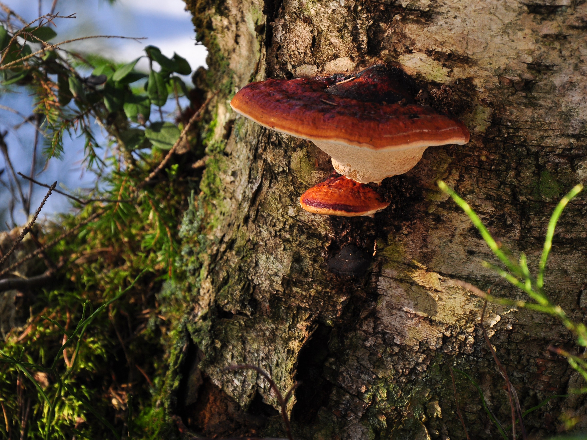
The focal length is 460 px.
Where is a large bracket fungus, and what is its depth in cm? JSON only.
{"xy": [353, 121], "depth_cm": 26.3}
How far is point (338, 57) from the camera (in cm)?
34.2
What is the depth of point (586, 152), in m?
0.307
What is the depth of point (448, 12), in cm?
30.1
